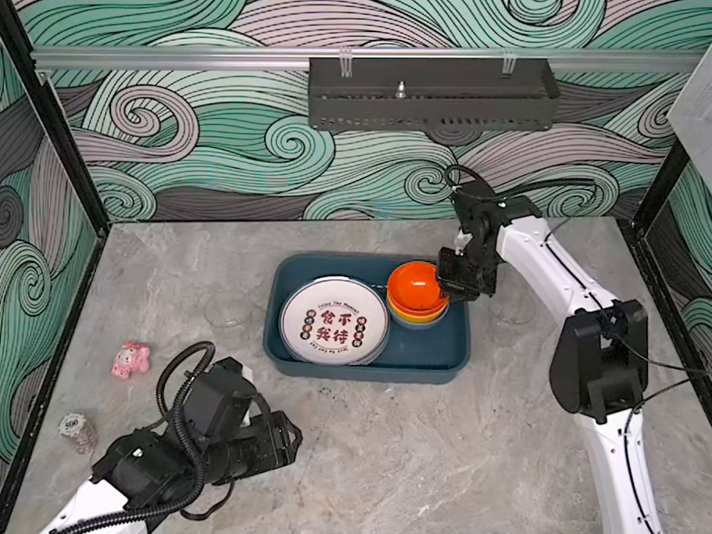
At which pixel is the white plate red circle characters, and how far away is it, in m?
(337, 320), 1.044 m
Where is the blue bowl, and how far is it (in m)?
(402, 322), 1.030 m
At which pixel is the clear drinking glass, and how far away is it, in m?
(230, 314), 1.053 m
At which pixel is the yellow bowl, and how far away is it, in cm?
(409, 320), 103.0 cm
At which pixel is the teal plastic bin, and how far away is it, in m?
(327, 314), 1.057 m
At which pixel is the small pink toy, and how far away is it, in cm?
(133, 356), 98.5 cm
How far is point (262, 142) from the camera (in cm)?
114.9
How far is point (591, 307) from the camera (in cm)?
64.4
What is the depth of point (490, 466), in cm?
89.9
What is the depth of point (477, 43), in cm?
98.3
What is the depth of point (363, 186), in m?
1.226
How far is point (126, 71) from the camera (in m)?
1.025
